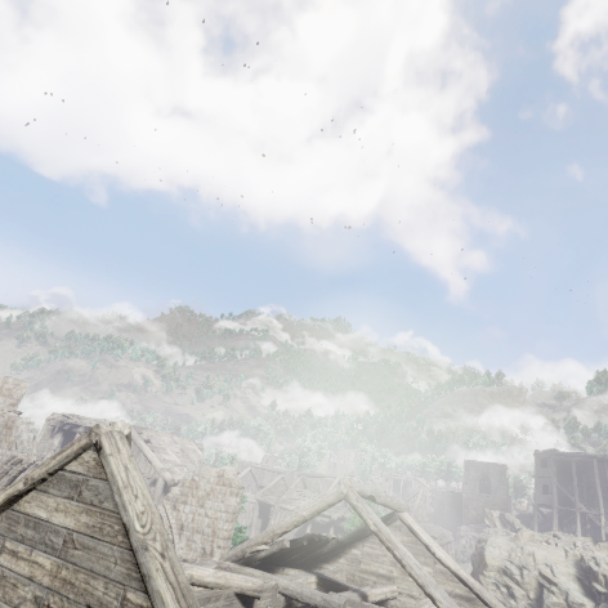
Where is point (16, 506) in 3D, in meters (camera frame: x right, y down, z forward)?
(-4.64, 3.30, 7.49)

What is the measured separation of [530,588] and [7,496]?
24.6 metres

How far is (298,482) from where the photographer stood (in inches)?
1892

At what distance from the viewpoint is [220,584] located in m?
11.9

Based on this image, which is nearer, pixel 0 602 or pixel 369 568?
pixel 0 602

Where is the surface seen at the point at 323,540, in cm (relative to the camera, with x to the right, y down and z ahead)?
(97, 952, 1721)

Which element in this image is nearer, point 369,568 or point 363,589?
point 363,589

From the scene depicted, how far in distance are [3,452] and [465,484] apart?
5702 cm

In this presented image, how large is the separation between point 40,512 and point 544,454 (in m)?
53.0

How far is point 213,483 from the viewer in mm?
18063

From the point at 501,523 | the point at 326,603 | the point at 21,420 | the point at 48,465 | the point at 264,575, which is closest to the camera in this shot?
the point at 48,465

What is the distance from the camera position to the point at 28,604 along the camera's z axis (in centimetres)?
639

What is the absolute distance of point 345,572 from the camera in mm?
16949

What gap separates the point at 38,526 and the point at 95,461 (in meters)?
1.28

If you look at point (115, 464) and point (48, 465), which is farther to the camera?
point (48, 465)

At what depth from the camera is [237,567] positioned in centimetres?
1469

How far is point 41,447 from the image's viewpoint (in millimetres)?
35164

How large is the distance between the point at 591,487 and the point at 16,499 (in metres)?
53.4

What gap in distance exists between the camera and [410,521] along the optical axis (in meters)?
16.8

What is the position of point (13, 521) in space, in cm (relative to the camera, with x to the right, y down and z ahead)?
(-460, 347, 737)

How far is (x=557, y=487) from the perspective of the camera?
44152 mm

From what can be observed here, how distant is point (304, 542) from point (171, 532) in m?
5.63

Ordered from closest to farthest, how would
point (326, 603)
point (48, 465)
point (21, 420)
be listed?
point (48, 465) → point (326, 603) → point (21, 420)
